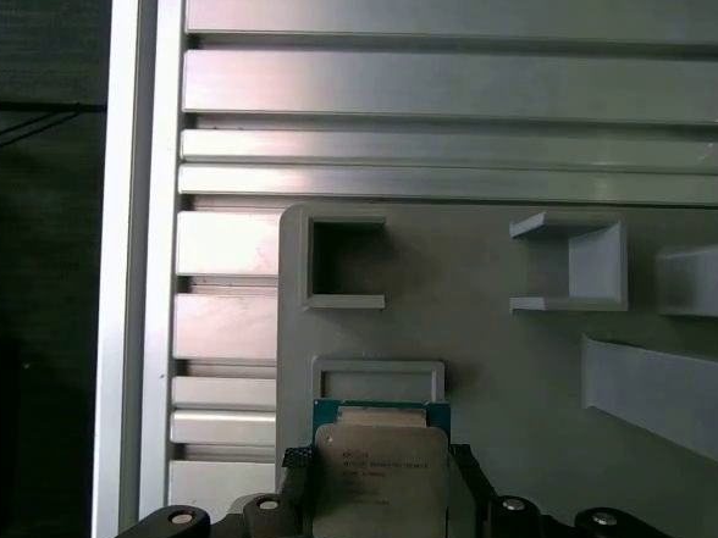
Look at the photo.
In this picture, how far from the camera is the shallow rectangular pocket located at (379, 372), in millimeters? 212 mm.
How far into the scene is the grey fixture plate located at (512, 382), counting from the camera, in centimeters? 22.3 cm.
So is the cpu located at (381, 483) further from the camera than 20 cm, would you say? No.
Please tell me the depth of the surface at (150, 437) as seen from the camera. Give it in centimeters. 22.8 cm.
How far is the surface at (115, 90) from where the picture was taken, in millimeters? 234 mm.
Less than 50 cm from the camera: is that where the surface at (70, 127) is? No.
